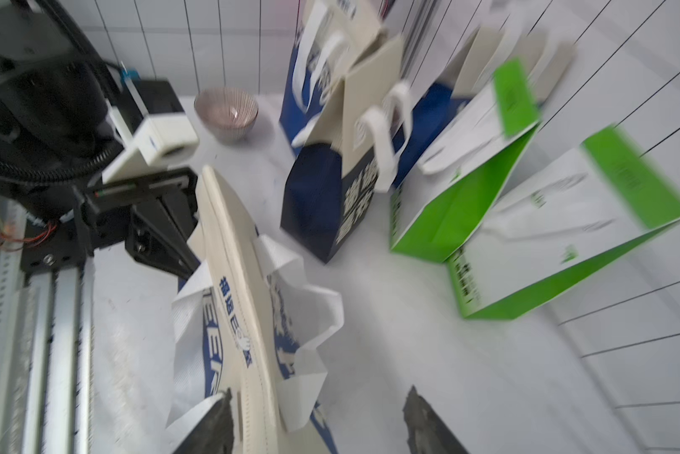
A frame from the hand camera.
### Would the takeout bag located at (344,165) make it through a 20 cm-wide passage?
Yes.

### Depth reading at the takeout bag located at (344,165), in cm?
31.0 cm.

